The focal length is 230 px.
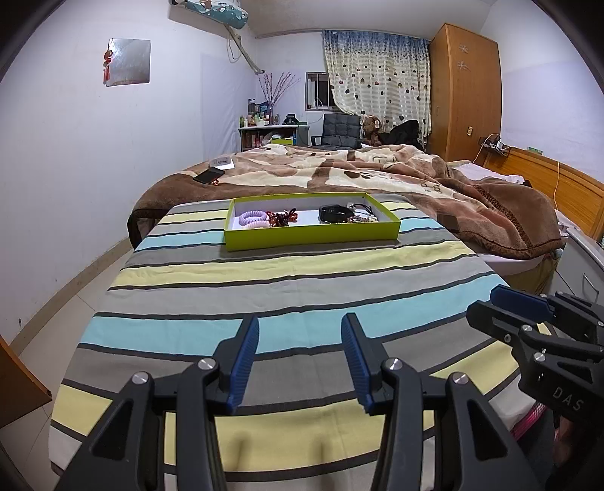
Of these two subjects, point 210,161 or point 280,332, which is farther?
point 210,161

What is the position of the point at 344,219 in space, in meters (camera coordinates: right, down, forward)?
(0.079, -0.071, 0.401)

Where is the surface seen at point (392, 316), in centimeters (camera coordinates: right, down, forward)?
(9.7, 5.9, 22.4)

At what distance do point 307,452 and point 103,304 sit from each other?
0.938 feet

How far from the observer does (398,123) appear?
2210mm

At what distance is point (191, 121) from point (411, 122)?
2.318 meters

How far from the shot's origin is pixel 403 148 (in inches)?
53.83

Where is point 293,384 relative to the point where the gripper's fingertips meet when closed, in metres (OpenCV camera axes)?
(-0.004, 0.062, 0.031)

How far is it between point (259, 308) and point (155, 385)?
17.1 centimetres

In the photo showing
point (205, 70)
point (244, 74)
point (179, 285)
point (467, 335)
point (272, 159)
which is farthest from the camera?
point (244, 74)

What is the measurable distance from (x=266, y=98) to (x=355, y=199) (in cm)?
283.9

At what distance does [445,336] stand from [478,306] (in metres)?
0.100

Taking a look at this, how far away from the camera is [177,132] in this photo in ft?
5.039

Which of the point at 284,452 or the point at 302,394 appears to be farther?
the point at 302,394

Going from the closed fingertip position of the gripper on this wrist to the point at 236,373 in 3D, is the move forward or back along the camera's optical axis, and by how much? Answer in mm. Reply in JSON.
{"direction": "back", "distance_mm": 56}

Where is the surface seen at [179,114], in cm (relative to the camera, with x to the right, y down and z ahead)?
(-100.0, -122.0, 148.1)

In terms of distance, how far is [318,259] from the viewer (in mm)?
311

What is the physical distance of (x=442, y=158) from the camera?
1.677 m

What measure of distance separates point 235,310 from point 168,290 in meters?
0.097

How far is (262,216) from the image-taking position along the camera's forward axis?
0.413 meters

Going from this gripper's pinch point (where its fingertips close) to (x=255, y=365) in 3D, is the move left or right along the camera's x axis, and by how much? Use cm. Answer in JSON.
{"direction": "left", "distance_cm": 3.6}

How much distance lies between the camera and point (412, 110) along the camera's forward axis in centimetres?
204.1

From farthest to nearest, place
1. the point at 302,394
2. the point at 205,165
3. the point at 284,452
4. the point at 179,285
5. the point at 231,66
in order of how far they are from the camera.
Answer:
the point at 231,66, the point at 205,165, the point at 179,285, the point at 302,394, the point at 284,452

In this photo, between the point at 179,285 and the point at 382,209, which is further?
the point at 382,209

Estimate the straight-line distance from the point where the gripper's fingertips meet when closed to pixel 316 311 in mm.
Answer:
105

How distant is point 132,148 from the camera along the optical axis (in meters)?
1.162

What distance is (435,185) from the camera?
0.933m
